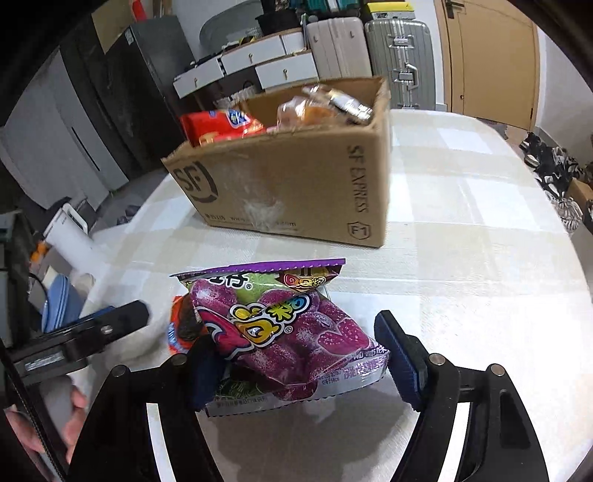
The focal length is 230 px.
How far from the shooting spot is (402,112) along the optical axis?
365 millimetres

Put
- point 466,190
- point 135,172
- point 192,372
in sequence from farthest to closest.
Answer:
1. point 135,172
2. point 466,190
3. point 192,372

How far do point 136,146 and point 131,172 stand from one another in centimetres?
56.5

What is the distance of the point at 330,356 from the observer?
0.086 m

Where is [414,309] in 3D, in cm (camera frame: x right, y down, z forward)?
(7.6, 3.7, 14.6)

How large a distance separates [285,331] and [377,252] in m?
0.115

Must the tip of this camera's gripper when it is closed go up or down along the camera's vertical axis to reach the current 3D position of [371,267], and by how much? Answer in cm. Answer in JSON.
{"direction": "up", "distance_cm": 2.9}

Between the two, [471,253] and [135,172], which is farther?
[135,172]

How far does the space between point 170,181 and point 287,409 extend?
42.9cm

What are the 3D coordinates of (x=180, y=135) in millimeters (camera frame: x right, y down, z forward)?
(-1118, -1073, 1579)

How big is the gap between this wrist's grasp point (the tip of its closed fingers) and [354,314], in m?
0.041

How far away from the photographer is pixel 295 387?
8.0 centimetres

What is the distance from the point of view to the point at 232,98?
4.397 feet

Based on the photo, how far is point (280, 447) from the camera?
10.7 centimetres

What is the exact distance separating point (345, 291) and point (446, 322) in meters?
0.080

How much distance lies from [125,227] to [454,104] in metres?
2.433

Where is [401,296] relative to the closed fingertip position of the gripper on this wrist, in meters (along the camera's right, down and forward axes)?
(0.068, -0.008, 0.025)

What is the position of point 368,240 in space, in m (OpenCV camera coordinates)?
(0.049, -0.013, 0.176)

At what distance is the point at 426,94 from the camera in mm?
983

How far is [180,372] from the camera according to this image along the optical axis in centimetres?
6.5

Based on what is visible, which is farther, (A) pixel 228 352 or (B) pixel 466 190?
(B) pixel 466 190

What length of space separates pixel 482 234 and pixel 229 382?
0.228 metres

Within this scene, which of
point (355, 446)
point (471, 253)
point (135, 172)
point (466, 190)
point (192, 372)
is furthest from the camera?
point (135, 172)

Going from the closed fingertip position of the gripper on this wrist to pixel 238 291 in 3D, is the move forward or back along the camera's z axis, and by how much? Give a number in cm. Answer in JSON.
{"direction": "back", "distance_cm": 3.2}

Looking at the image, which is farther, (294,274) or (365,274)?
(365,274)

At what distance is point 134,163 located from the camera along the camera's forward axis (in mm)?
2002

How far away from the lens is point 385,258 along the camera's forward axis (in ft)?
0.580
